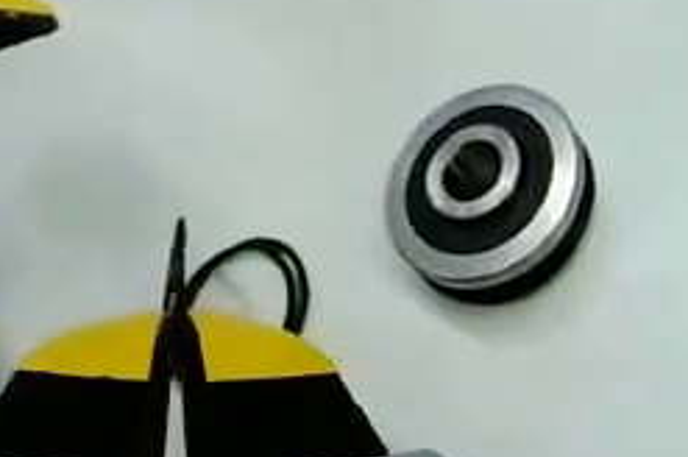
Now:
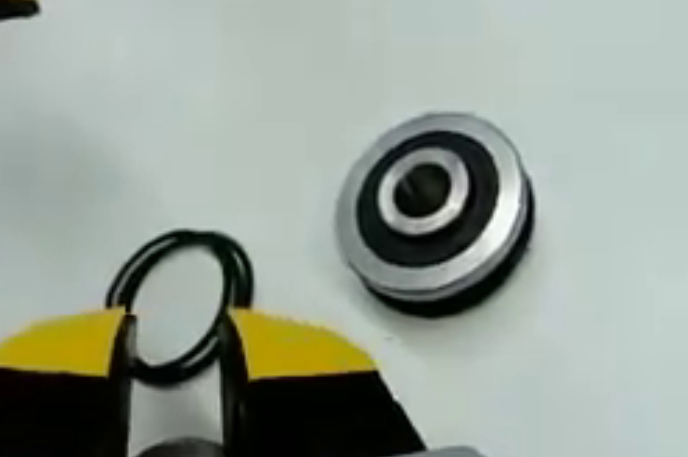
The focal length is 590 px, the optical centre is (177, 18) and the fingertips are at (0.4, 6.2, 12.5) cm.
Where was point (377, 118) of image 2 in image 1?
[419, 101]
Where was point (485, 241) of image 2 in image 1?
[542, 219]
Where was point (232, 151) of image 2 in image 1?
[278, 152]
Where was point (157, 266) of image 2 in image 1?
[213, 276]
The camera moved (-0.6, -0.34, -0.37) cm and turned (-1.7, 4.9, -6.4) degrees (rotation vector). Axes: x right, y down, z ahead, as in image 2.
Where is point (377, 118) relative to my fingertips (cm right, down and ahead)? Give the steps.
Match in image 1: (419, 101)
Lens distortion: too large to triangulate
Depth ≈ 15.6 cm
Right of the camera ≈ 5.6 cm
Down from the camera ≈ 2.8 cm
From the fingertips = (right, down, depth) - fingertips = (5.6, 2.8, 15.6) - (0.4, 6.2, 12.5) = (5.2, -3.4, 3.1) cm
Between the fingers? no
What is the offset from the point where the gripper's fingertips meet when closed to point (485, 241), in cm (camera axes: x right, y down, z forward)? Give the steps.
Match in image 1: (542, 219)
Lens distortion: too large to triangulate
Depth ≈ 9.6 cm
Right of the camera ≈ 5.9 cm
Down from the camera ≈ 4.3 cm
From the fingertips = (right, down, depth) - fingertips = (5.9, 4.3, 9.6) - (0.4, 6.2, 12.5) = (5.5, -1.9, -2.9) cm
Between the fingers? no
